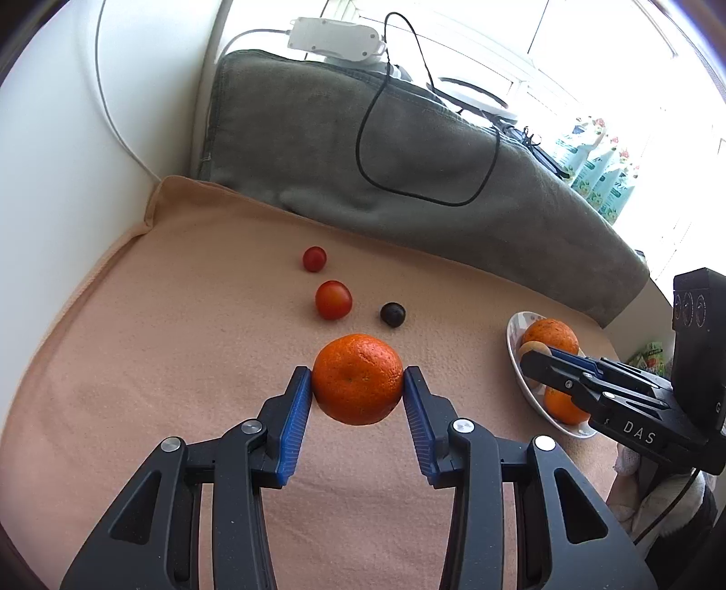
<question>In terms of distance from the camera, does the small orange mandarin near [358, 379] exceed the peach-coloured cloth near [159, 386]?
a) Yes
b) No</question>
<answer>b)</answer>
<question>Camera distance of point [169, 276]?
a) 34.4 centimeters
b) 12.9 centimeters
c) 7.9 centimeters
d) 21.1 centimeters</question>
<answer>d)</answer>
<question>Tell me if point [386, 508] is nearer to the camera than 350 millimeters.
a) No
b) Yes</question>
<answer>b)</answer>
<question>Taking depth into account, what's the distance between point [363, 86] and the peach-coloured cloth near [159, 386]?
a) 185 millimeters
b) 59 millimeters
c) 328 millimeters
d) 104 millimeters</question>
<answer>c)</answer>
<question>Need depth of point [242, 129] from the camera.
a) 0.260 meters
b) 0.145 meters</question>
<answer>a)</answer>
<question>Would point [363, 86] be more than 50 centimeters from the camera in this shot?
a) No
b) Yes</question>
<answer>a)</answer>
